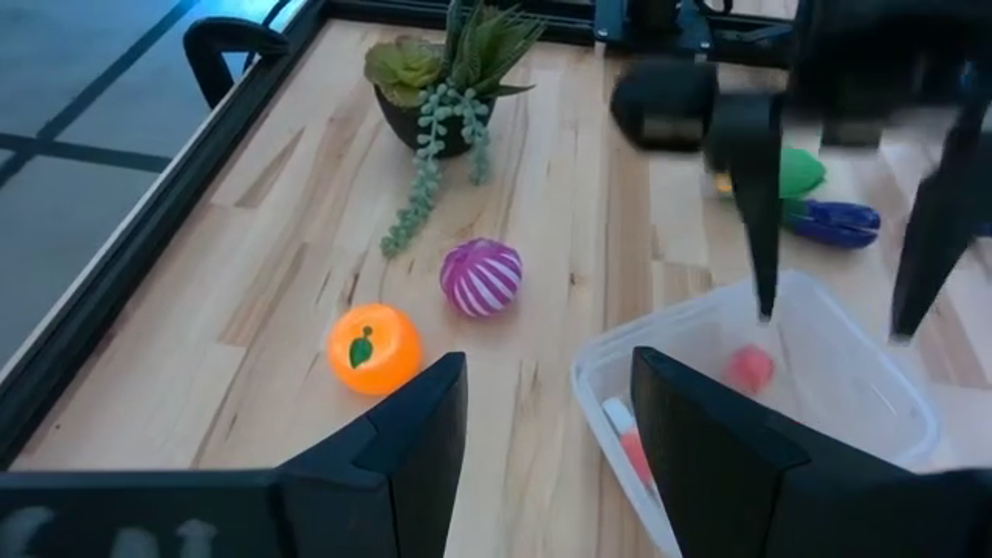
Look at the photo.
Operator: For my lab report, what is the width of the striped ball @ 484,265?
[A] 83 millimetres
[B] 133 millimetres
[C] 52 millimetres
[D] 213 millimetres
Robot: C
Operator: Depth of the toy orange @ 374,340 from the viewer?
[A] 568 millimetres
[B] 282 millimetres
Robot: B
Operator: Need depth of the striped ball @ 484,265 from the camera.
[A] 315 millimetres
[B] 208 millimetres
Robot: A
